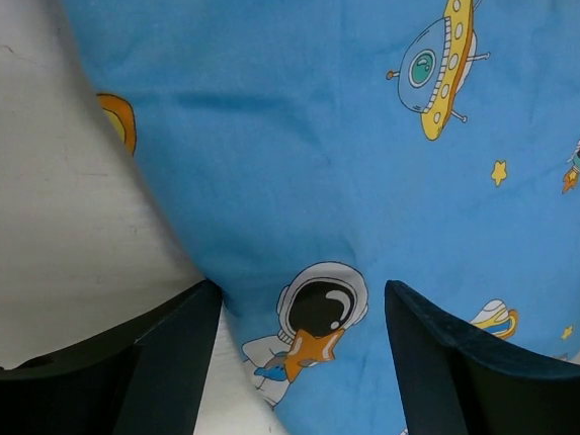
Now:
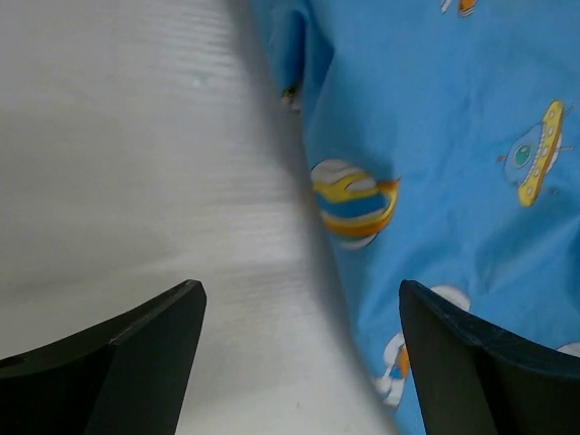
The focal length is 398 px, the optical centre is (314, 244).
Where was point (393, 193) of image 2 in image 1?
moved
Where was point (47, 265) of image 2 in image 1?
out of view
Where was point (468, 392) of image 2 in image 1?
on the gripper
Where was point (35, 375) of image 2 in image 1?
on the gripper
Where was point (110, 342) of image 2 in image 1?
on the gripper
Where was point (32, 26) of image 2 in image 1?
out of view
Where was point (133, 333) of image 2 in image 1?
on the gripper
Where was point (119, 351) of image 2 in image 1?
on the gripper
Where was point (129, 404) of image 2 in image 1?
on the gripper
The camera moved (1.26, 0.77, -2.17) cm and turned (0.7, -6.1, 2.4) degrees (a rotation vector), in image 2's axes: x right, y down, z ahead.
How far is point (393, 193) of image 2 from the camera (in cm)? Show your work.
Same point in image 1: it moved, so can't triangulate
Depth ≈ 15.8 cm
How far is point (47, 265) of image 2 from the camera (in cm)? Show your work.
Same point in image 1: out of view, so can't triangulate
Depth ≈ 14.2 cm
